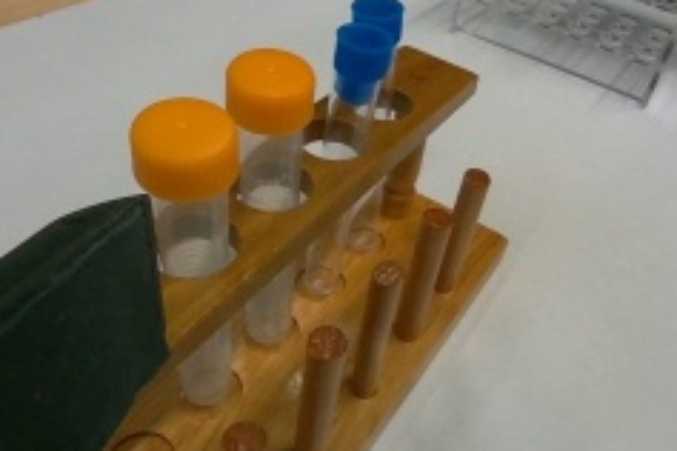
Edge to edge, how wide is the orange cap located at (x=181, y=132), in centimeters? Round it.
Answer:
2 centimeters
